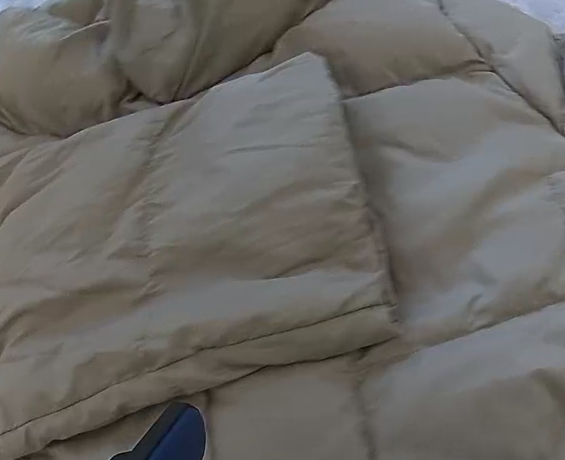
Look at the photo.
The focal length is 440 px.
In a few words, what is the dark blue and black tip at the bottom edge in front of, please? The tan quilted fabric
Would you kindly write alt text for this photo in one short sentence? A close-up view of puffy, stitched tan fabric with a folded section lying across it.
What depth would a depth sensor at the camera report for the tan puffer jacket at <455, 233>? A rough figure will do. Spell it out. six inches
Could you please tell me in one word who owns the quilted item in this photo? Unknown
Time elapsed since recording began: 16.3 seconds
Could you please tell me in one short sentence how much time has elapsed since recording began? 16.3 seconds have elapsed since recording began.
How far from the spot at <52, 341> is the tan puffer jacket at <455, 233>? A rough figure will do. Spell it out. seven inches
